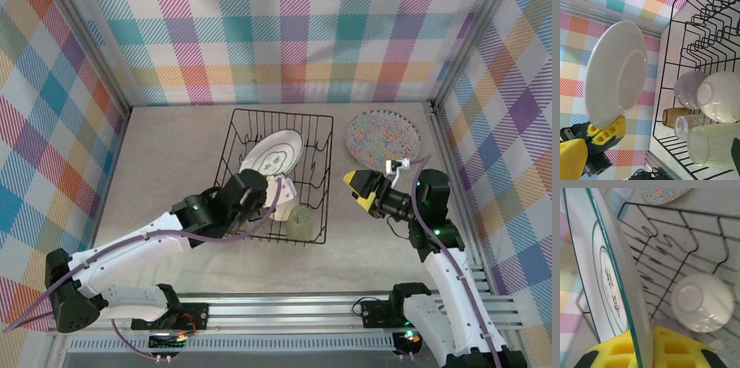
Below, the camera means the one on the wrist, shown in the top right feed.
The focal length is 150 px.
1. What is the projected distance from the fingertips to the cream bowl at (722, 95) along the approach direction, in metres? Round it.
The along-axis distance from the fingertips to the cream bowl at (722, 95) works out to 0.18 m.
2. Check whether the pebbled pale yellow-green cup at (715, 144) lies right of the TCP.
yes
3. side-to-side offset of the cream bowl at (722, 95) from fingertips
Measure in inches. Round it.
The left/right gap between the gripper fingers and the cream bowl at (722, 95) measures 5 in right.
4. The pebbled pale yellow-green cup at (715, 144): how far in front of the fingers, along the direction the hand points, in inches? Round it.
The remaining forward travel before the fingers are even with the pebbled pale yellow-green cup at (715, 144) is 3 in.
